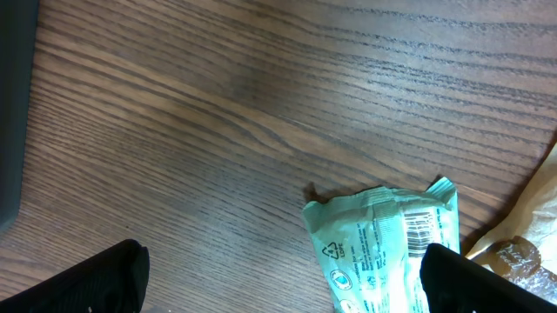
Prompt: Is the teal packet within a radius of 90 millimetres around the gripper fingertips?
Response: yes

